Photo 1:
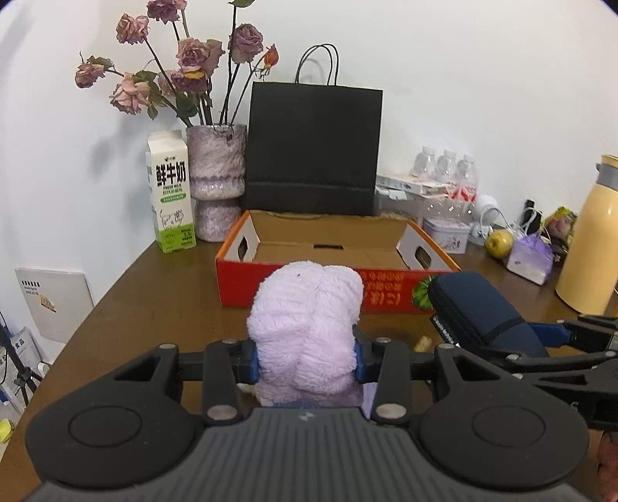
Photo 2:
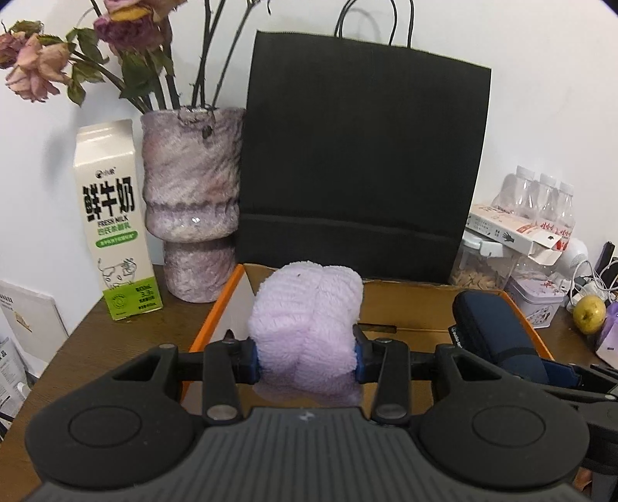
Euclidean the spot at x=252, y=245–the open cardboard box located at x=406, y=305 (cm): 19.1
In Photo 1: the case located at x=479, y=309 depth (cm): 17.3
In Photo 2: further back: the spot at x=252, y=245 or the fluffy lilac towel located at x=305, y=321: spot at x=252, y=245
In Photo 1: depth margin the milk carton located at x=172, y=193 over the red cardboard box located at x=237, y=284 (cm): 12.8
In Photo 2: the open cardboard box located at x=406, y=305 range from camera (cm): 32.2
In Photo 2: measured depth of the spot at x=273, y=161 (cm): 27.9
